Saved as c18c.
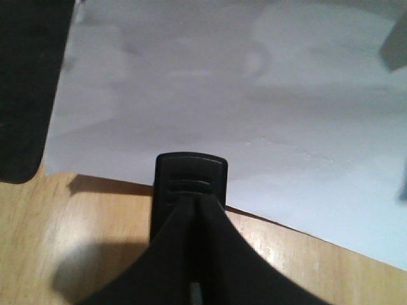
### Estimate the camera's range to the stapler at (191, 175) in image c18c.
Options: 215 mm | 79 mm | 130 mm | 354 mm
130 mm

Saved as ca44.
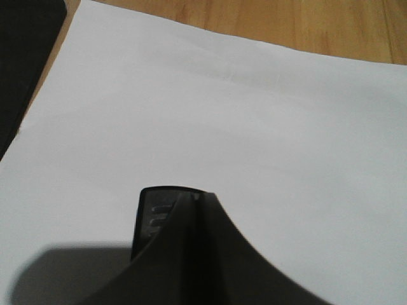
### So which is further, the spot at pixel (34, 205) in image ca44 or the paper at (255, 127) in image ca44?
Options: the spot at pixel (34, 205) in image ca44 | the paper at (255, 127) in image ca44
the paper at (255, 127) in image ca44

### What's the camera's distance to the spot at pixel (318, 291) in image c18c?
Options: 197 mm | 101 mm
197 mm

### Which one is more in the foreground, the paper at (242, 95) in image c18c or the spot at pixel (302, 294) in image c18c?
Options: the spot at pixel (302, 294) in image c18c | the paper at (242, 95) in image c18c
the spot at pixel (302, 294) in image c18c

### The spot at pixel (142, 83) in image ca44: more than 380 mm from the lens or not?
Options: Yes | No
No

